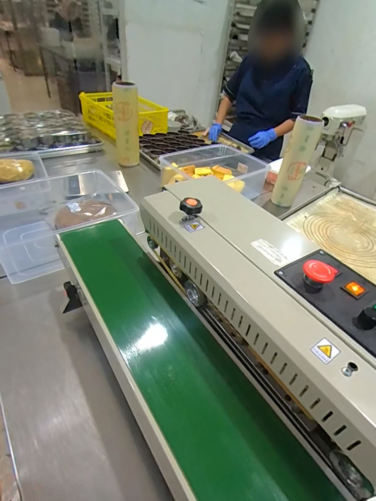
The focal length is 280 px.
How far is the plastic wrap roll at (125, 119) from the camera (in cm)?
116.5
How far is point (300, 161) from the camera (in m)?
0.988
